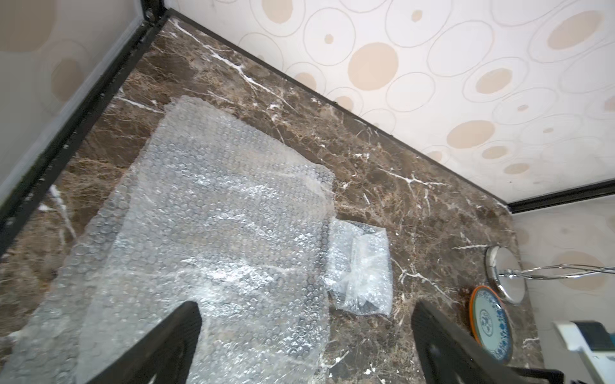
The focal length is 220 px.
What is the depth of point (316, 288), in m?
0.365
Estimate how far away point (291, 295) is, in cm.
34.2
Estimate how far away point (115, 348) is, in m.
0.236
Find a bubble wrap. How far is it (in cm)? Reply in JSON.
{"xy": [208, 228], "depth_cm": 31.8}
